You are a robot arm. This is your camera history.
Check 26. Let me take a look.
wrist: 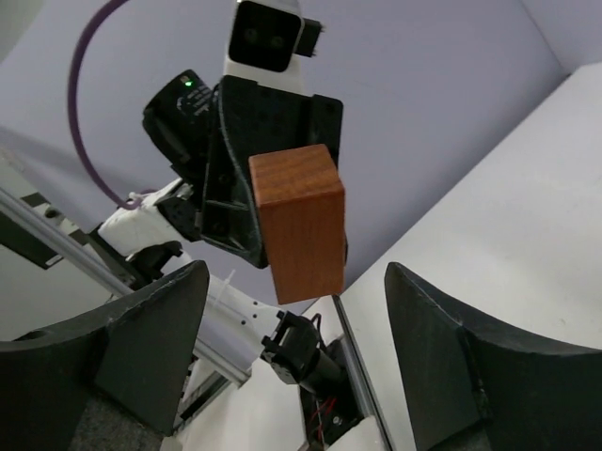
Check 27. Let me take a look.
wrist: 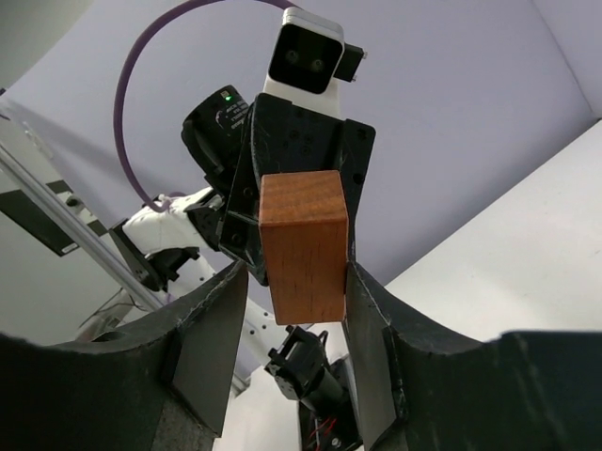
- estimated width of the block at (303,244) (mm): 31
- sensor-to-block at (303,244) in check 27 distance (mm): 131
